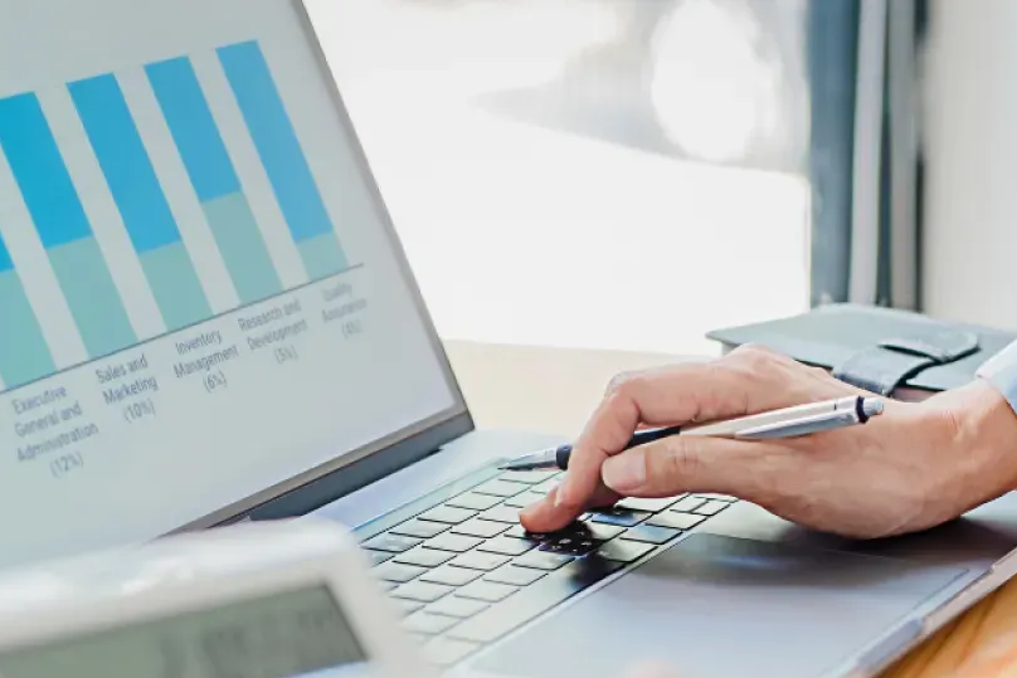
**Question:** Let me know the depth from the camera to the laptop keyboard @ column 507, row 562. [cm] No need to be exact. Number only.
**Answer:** 91

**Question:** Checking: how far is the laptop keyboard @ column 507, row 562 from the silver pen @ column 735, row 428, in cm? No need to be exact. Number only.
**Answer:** 10

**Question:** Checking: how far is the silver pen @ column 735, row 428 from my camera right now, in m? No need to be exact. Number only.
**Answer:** 0.93

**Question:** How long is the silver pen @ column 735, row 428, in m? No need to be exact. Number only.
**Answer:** 0.13

